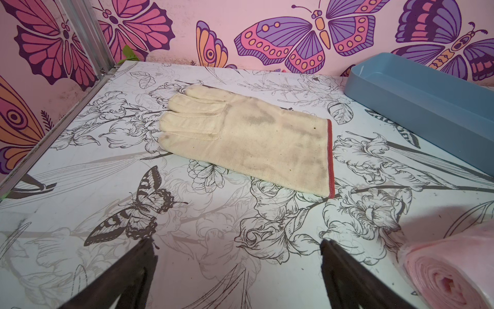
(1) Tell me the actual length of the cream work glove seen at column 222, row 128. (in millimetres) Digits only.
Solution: 233
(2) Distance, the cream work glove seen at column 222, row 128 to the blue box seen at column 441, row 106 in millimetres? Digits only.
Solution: 443
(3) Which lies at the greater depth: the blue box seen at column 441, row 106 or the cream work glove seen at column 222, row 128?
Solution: blue box
